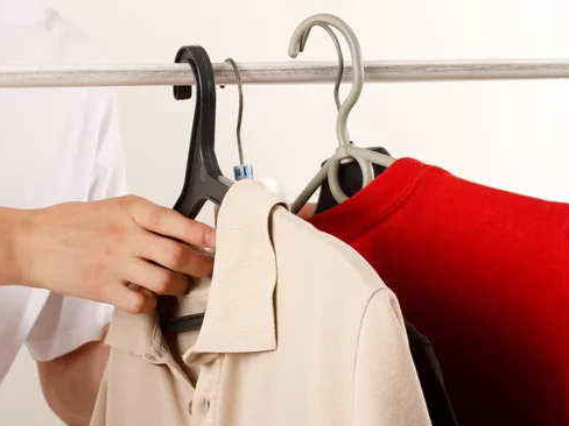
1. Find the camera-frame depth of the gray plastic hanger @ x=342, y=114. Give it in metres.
1.047 metres.
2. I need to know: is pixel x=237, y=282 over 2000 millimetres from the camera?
Nope.
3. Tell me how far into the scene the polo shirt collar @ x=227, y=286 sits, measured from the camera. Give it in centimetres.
92.4 centimetres.
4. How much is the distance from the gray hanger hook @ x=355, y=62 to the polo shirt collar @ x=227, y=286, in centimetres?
21.8 centimetres.
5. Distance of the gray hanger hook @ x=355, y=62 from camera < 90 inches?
Yep.
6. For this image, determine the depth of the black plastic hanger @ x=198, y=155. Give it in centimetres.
98.9 centimetres.
